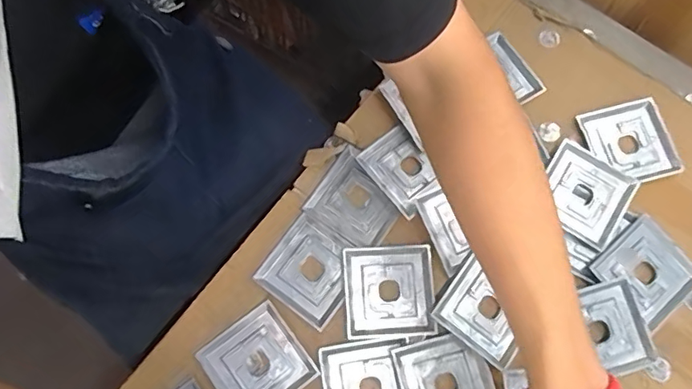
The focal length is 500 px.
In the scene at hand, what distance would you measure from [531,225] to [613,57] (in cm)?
37.4

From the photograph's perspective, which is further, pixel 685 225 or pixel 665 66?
pixel 665 66

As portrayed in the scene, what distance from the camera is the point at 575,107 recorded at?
0.57 m

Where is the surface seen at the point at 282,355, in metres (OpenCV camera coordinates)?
(-0.063, 0.160, 0.489)

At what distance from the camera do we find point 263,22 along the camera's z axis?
112.8 centimetres

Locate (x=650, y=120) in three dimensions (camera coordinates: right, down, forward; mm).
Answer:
(340, -82, 565)

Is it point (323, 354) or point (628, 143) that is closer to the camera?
point (323, 354)

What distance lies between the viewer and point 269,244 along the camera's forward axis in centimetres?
52.1

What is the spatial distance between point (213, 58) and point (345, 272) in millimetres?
285

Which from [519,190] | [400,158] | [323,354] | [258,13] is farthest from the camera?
[258,13]

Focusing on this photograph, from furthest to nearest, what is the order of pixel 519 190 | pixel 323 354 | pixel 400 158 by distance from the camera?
pixel 400 158
pixel 323 354
pixel 519 190

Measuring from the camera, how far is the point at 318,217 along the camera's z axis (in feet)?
1.74

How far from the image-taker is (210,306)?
0.50 meters

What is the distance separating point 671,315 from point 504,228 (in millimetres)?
318

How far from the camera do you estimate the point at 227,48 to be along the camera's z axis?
58.9cm

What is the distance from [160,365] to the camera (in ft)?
1.58

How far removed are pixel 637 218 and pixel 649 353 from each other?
13.6 cm

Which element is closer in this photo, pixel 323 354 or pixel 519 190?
pixel 519 190

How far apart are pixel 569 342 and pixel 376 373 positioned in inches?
8.83

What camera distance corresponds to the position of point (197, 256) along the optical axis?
539 millimetres

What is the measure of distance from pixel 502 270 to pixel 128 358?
44.2 cm

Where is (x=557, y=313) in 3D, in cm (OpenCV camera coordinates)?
(13.1, 7.4, 31.0)

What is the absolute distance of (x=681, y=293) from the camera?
1.695 feet
